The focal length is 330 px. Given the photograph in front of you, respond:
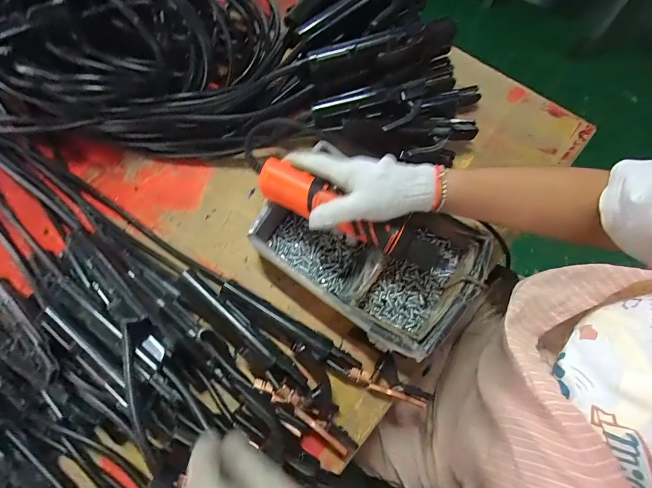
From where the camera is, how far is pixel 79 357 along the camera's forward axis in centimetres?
34.8

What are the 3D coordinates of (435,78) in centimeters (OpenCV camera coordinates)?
(14.6, -22.1, 44.4)

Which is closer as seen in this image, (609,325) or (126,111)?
(609,325)

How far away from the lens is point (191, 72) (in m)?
0.492

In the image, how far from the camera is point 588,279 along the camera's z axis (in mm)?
263

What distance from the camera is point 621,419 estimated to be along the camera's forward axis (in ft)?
0.680

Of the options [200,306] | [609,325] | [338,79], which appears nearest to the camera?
[609,325]

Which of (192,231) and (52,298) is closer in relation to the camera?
(52,298)

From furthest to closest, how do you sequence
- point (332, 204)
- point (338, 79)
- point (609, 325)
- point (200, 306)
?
point (338, 79) > point (200, 306) > point (332, 204) > point (609, 325)

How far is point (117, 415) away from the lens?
0.346 meters

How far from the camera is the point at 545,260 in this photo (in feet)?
1.974

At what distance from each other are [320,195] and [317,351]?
7.12 inches

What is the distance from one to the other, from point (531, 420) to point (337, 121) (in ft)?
1.263

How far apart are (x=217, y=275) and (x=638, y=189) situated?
0.456 meters

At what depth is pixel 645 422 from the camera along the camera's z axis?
0.198m

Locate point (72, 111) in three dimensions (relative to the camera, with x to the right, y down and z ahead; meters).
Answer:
(-0.409, -0.213, 0.536)

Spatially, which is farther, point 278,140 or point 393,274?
point 278,140

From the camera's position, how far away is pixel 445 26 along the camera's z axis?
42.5 centimetres

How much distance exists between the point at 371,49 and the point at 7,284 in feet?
1.814

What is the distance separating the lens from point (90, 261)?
0.379 meters

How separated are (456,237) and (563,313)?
0.562ft

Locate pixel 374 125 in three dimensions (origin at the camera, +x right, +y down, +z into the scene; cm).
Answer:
(6.5, -16.0, 44.9)

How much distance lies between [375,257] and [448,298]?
0.097 meters
